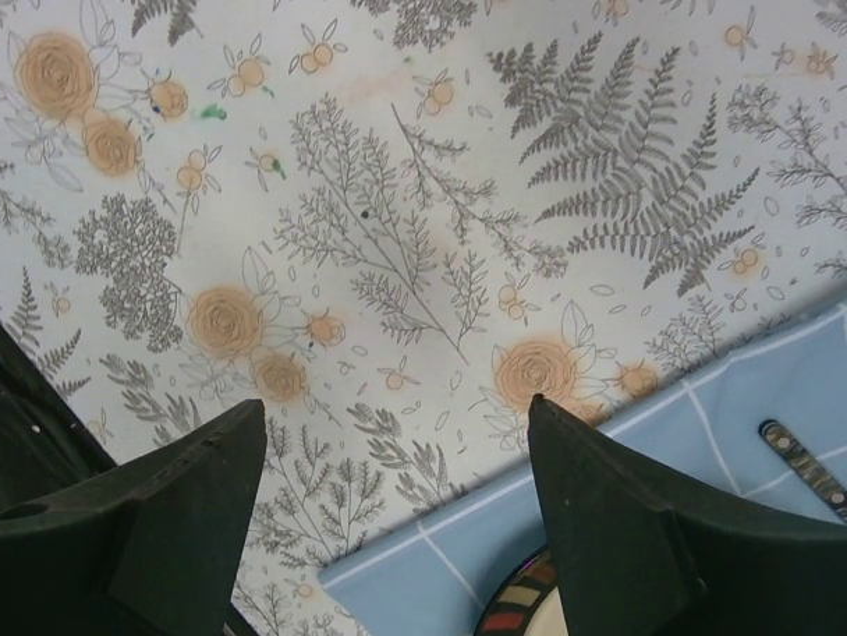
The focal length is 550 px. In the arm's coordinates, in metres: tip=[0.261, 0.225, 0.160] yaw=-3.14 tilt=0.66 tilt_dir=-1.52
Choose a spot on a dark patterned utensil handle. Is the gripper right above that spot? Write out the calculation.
Dark patterned utensil handle: pixel (811, 470)
Where the gripper would land: (410, 319)
Error right in the image ≈ 0.220 m
Error up in the image ≈ -0.079 m
Image right, in the arm's axes = (cos(yaw), sin(yaw)) = (cos(-3.14), sin(-3.14)) = (-1.000, -0.002)
Image up, in the arm's axes = (-sin(yaw), cos(yaw)) = (0.002, -1.000)
Move = error right × image right + error up × image up = 0.220 × (-1.000, -0.002) + (-0.079) × (0.002, -1.000) = (-0.220, 0.079) m
Goal = tip + move = (0.261, 0.225) + (-0.220, 0.079) = (0.041, 0.304) m
Length of the move = √((-0.220)² + 0.079²) = 0.234 m
Lined up (within 0.02 m)? 0.234 ≥ 0.02, so no
